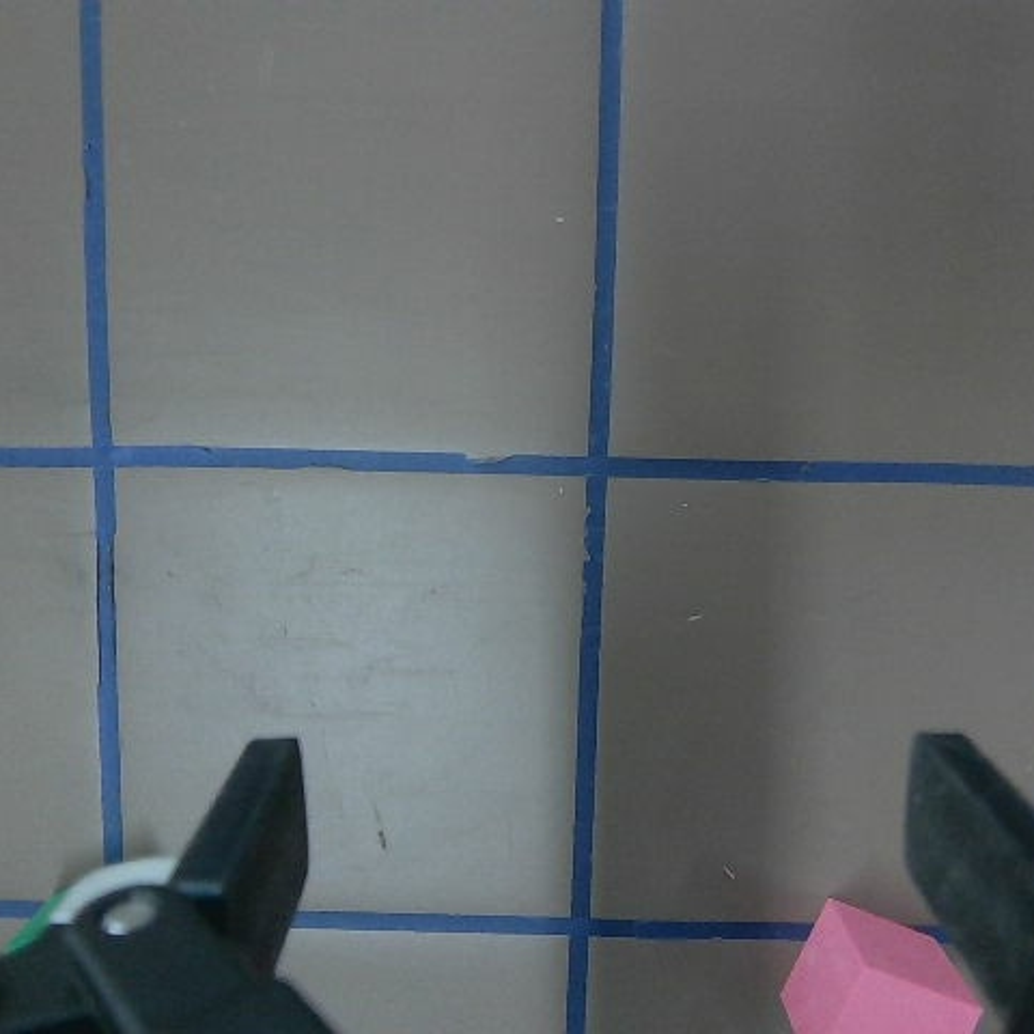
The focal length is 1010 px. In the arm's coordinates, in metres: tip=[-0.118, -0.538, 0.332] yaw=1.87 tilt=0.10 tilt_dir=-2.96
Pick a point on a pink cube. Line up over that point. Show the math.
Pink cube: pixel (871, 974)
Where the gripper would land: (565, 519)
Gap right in the image ~ 0.133 m
Gap up in the image ~ -0.201 m
Image right, in the arm's axes = (cos(yaw), sin(yaw)) = (cos(1.87), sin(1.87)) = (-0.295, 0.956)
Image up, in the arm's axes = (-sin(yaw), cos(yaw)) = (-0.956, -0.295)
Move = gap right * image right + gap up * image up = 0.133 * (-0.295, 0.956) + (-0.201) * (-0.956, -0.295) = (0.153, 0.186) m
Goal = tip + move = (-0.118, -0.538) + (0.153, 0.186) = (0.035, -0.352) m
Distance to move = sqrt(0.153**2 + 0.186**2) = 0.241 m
Lined up before moving (within 0.02 m)? 0.241 >= 0.02, so no
